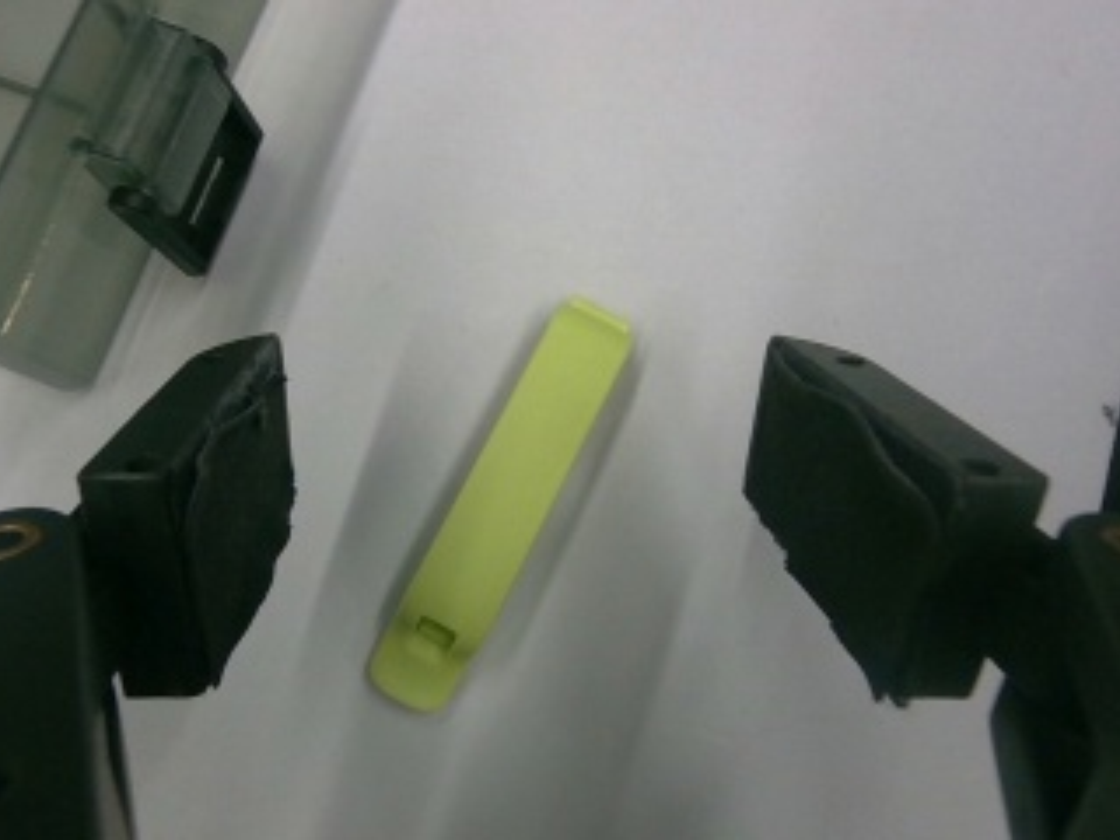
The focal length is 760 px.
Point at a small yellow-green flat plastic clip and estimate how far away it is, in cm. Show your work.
Pixel: (509, 502)
Edge pixels: (402, 700), (601, 310)
Apparent span = √((601 - 402)² + (700 - 310)²) = 438 px
Physical span ≈ 6.7 cm
Distance from the camera = focal length · physical span / apparent span = 760 · 6.7 / 438 = 11.6 cm
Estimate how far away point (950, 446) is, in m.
0.069
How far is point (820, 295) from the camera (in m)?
0.128
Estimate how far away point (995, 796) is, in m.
0.114
